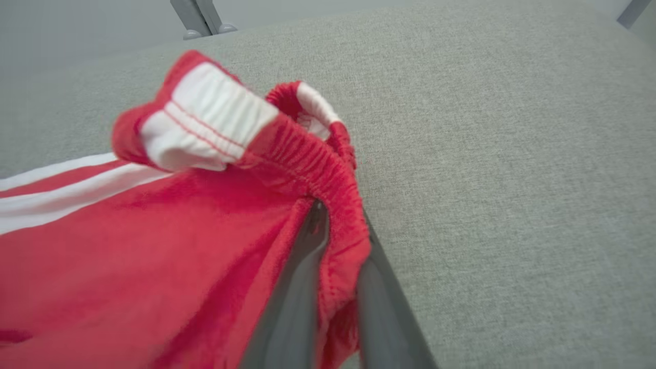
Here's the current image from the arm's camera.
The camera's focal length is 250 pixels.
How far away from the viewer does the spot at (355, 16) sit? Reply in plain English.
It's about 247 mm away.

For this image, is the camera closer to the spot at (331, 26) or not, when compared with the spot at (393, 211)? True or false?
False.

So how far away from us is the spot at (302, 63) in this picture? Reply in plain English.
Around 210 mm.

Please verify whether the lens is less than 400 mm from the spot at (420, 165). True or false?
True.

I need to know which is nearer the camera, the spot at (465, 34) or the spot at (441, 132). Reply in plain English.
The spot at (441, 132) is closest.

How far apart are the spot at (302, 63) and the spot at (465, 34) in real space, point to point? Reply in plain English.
Straight line: 142 mm.

